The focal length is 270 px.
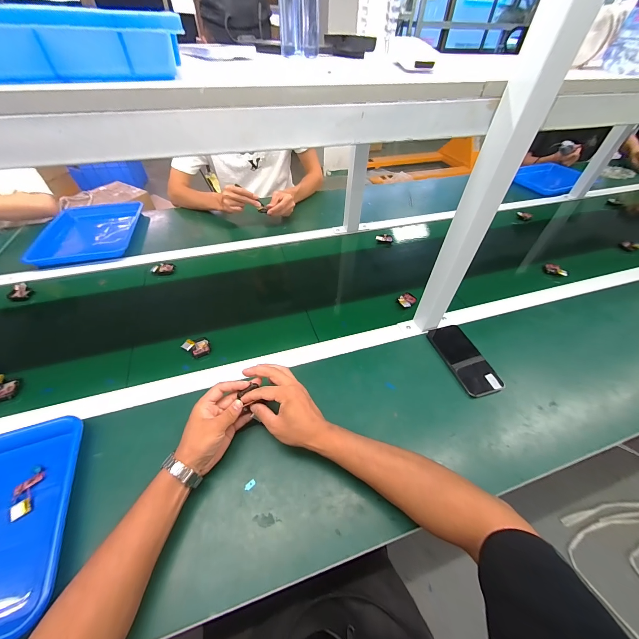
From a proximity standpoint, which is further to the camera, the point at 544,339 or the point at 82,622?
the point at 544,339

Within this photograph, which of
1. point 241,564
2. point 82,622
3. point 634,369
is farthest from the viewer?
point 634,369

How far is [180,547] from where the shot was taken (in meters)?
0.347

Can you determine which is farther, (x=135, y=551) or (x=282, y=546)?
(x=282, y=546)

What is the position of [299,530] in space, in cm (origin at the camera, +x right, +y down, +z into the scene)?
(-2.7, 28.1, 36.6)

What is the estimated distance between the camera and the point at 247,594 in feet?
1.064

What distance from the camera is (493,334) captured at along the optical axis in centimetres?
58.8

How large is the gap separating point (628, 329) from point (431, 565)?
0.836 metres

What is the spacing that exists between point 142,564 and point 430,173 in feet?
9.023

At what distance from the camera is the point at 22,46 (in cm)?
21.5

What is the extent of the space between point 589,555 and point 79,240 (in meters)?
1.909

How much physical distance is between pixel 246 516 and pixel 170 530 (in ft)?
0.302

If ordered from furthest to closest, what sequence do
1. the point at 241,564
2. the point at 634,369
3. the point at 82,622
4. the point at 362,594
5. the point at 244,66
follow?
the point at 634,369, the point at 362,594, the point at 244,66, the point at 241,564, the point at 82,622

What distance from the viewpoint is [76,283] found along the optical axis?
693mm

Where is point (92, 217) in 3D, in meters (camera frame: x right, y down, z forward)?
(-0.760, -0.341, 0.920)

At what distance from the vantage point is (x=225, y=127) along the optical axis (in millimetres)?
276

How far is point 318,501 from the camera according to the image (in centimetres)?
38.6

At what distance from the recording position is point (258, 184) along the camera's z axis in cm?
103.4

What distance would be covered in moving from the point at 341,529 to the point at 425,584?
2.430ft

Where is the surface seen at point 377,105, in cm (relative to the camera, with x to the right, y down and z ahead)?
(6.4, -23.5, 30.1)

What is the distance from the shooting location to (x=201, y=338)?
56.7 cm

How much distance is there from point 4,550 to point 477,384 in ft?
2.361

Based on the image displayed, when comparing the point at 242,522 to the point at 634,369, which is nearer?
the point at 242,522
